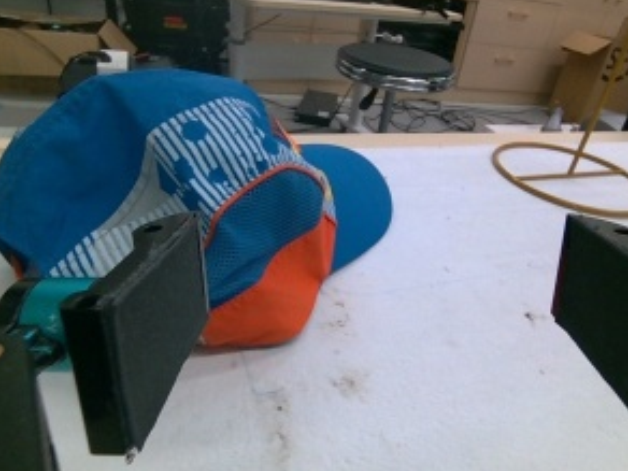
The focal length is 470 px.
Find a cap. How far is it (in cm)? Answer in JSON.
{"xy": [155, 145], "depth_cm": 19.8}
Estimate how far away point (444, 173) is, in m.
0.436
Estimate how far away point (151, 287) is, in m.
0.074
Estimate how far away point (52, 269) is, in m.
0.198
